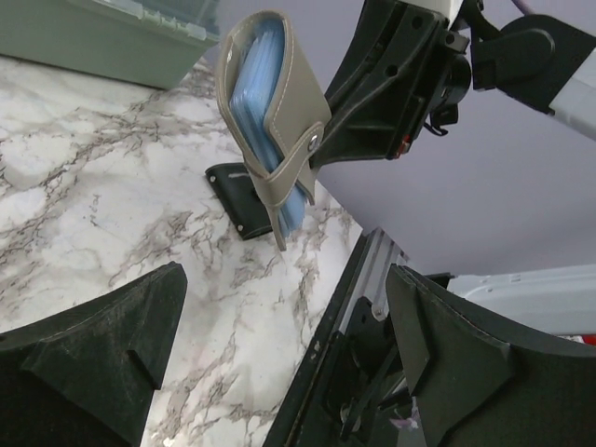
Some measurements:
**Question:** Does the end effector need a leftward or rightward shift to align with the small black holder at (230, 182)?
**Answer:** Left

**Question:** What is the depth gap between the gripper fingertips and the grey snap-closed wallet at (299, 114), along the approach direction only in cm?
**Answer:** 7.6 cm

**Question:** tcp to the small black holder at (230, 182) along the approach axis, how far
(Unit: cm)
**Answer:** 26.5 cm

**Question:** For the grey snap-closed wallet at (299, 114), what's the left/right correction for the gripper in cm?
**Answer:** 0.6 cm to the right

